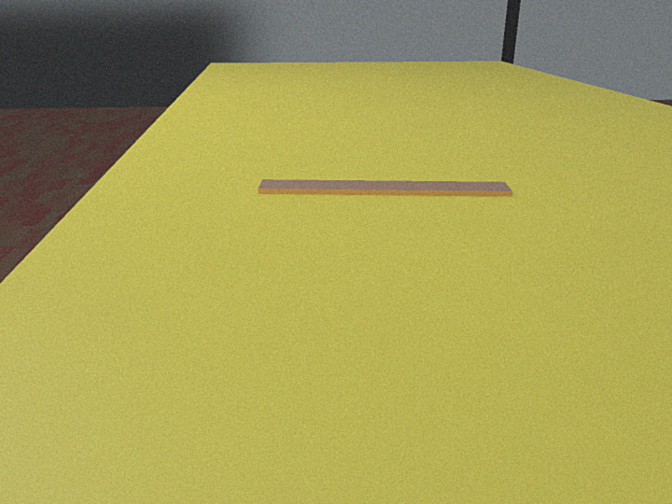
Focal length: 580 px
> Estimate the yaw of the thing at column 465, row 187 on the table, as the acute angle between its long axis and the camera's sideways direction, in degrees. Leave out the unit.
2
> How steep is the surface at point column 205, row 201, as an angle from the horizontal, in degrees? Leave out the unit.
0
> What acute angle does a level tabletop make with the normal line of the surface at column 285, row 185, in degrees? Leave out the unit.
89
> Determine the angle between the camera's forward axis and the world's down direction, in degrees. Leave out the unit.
67
